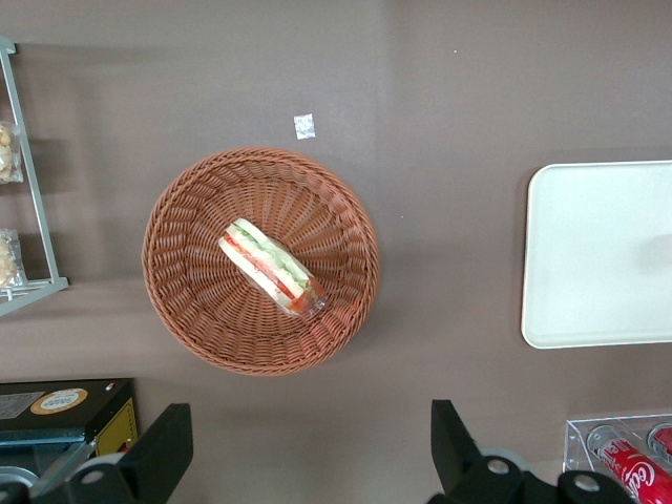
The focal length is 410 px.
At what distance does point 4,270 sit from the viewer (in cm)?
50.9

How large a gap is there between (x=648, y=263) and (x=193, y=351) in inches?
25.41

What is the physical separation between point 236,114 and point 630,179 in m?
0.541

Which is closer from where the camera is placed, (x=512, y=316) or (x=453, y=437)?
(x=453, y=437)

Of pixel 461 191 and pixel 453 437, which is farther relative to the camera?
pixel 461 191

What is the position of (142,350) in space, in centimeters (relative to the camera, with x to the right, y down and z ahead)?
(-28.5, 13.3, 58.7)

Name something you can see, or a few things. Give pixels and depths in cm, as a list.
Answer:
- black box (63,411): 50.5 cm
- cream tray (599,264): 57.8 cm
- round reddish-brown basket (169,273): 53.2 cm
- sandwich (271,268): 46.6 cm

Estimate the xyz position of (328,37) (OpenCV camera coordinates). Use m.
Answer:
(-0.014, -0.281, 0.516)

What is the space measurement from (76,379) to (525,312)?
2.171 feet

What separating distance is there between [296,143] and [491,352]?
410 millimetres

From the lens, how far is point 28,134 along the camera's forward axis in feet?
1.728

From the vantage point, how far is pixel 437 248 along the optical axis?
0.570 meters

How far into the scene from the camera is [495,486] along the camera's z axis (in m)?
0.094

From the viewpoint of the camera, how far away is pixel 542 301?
585 millimetres

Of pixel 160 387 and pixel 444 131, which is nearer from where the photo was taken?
pixel 444 131

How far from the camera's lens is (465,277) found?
0.579 m

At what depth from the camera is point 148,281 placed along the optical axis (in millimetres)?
511

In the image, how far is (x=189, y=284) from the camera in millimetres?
558
